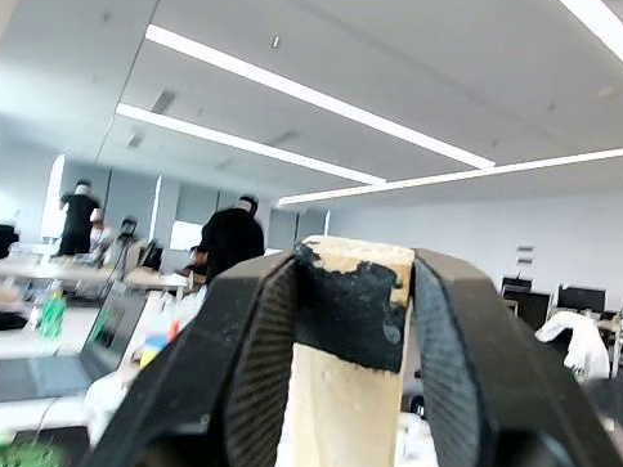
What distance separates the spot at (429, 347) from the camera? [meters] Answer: About 0.077 m.
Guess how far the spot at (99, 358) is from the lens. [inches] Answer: About 42.8 in.
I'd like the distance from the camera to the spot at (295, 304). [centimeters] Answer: About 9.6 cm.
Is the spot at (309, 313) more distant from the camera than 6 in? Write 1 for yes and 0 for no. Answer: 0
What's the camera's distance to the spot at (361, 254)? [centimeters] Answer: About 9.3 cm.
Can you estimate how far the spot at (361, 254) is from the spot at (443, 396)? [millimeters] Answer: About 37 mm.
